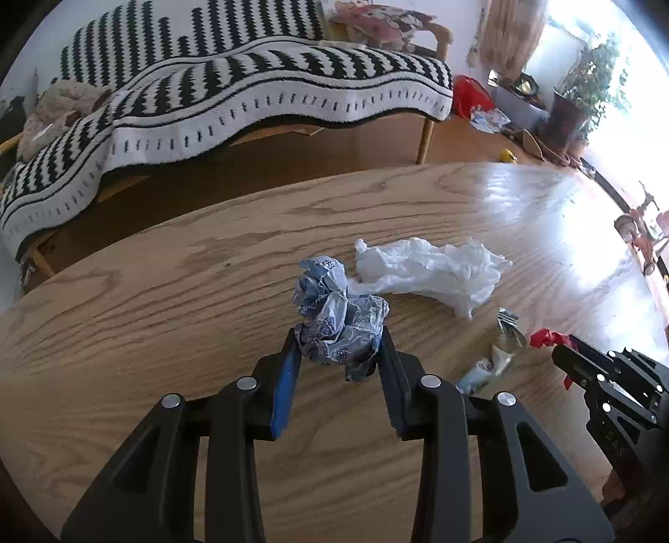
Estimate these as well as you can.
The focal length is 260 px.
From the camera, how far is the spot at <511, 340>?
About 13.2 cm.

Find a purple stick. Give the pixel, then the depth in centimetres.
The camera can't see the purple stick from here.

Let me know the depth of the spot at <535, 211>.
About 24.1 cm.

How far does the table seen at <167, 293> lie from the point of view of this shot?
I'd estimate 15.5 cm.

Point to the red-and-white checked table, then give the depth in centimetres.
I can't tell, because I don't see any red-and-white checked table.

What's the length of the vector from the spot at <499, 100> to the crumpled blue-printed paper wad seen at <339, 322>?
Close to 271.7 cm.

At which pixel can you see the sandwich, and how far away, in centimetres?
The camera can't see the sandwich from here.

